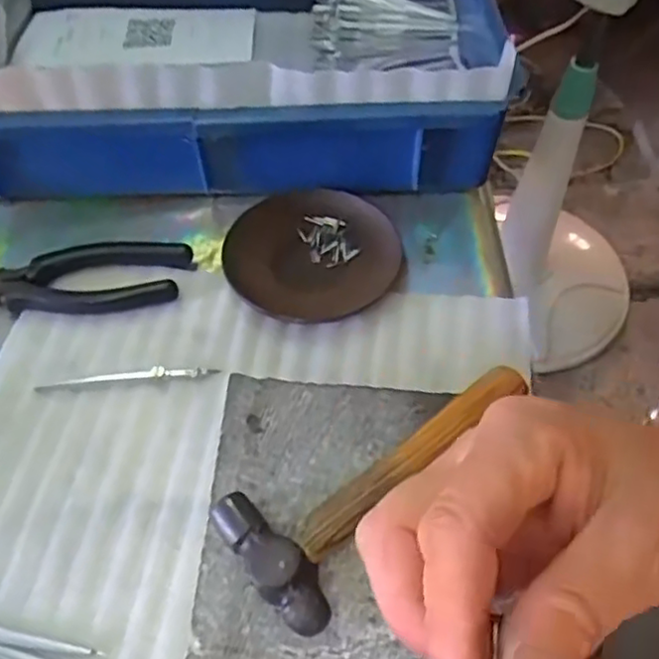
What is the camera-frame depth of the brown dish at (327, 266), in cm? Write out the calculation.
Edges: (222, 255), (403, 255)
Real size across the line of sight ~ 12.1 cm
Size in pixels = 403 - 222 = 181 px
Focal length ~ 670 px
Depth = focal length * real size / size in pixels = 670 * 12.1 / 181 = 44.8 cm
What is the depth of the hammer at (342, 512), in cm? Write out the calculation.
Edges: (512, 368), (288, 626)
Real size across the line of sight ~ 15.3 cm
Size in pixels = sqrt((512 - 288)**2 + (626 - 368)**2) = 342 px
Depth = focal length * real size / size in pixels = 670 * 15.3 / 342 = 30.0 cm
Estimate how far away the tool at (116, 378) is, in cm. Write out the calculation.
Edges: (37, 386), (221, 371)
Real size across the line of sight ~ 11.0 cm
Size in pixels = sqrt((221 - 37)**2 + (386 - 371)**2) = 185 px
Depth = focal length * real size / size in pixels = 670 * 11.0 / 185 = 39.8 cm
